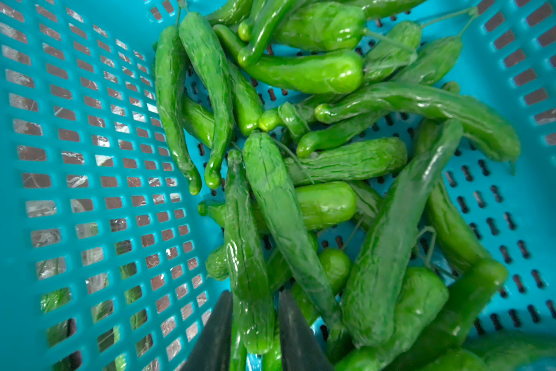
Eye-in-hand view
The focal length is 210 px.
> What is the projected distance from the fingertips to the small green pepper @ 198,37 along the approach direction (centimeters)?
9.2 cm.
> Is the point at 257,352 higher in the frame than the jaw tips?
No.
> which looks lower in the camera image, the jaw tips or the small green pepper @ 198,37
The jaw tips.
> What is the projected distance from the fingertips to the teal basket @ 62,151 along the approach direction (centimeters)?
3.3 cm.
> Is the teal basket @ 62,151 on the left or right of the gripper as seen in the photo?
Left.
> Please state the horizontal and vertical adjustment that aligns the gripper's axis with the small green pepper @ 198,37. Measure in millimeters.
36 mm left and 106 mm up.
